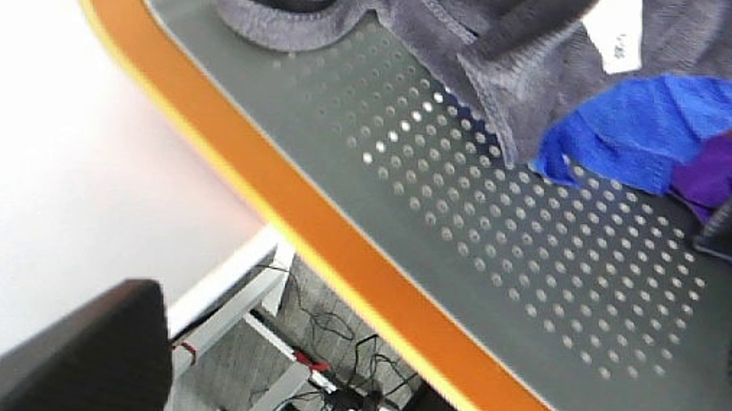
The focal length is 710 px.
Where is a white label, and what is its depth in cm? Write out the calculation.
Pixel: (616, 28)
Edges: (582, 19), (641, 20)
Span in the image = √((641 - 582)² + (20 - 19)²) = 59 px
Physical span ≈ 2.1 cm
Depth = focal length × physical span / span in the image = 710 × 2.1 / 59 = 25.3 cm
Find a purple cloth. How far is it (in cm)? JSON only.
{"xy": [729, 165], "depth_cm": 36.2}
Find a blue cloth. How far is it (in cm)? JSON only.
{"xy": [671, 122], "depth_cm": 32.9}
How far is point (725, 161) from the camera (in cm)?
36.1
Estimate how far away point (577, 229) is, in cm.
35.6
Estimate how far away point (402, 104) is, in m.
0.360
